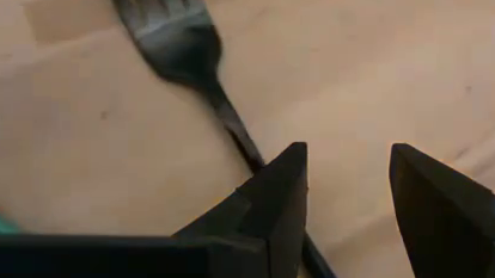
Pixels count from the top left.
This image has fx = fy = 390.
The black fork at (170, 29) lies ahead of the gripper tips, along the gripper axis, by 4 cm.
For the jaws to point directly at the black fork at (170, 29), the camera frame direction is up.
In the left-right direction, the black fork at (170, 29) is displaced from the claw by 6 cm to the left.
